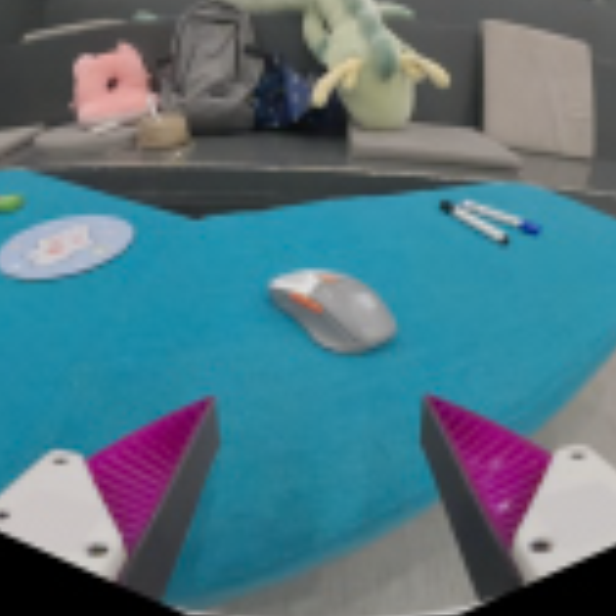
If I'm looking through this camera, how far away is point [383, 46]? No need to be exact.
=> Point [383, 46] sits about 94 cm away.
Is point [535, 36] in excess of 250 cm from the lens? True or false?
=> False.
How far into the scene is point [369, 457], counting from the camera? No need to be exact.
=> 26 cm, roughly.
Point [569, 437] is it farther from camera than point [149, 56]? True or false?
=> False.
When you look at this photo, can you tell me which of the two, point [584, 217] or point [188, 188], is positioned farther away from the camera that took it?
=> Point [188, 188] is more distant.
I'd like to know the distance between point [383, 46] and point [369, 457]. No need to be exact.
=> Best guess: 103 cm.
